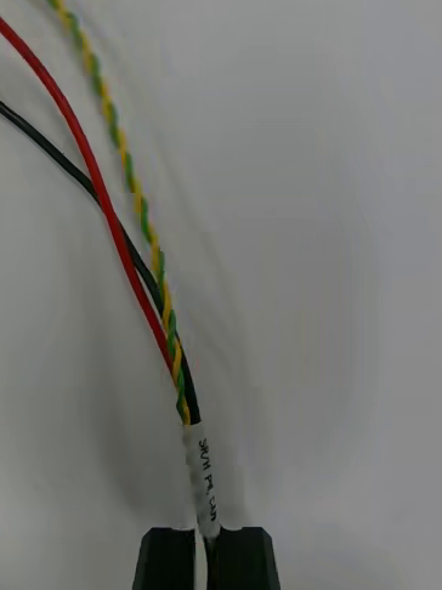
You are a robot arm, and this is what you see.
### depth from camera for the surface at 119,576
About 11.6 cm

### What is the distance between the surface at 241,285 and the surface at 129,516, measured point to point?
About 6.2 cm

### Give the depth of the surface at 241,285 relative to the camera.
About 10.1 cm

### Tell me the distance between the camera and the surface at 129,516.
About 11.3 cm

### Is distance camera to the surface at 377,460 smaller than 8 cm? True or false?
False

